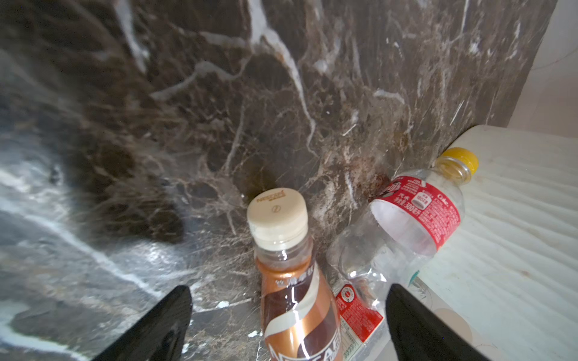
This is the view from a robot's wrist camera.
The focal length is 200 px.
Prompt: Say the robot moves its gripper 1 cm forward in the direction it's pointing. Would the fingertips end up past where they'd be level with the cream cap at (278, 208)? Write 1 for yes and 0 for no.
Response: 0

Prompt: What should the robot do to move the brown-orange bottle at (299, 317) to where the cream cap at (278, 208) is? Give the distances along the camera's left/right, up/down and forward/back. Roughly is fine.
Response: Left: 1 cm, then up: 6 cm, then back: 2 cm.

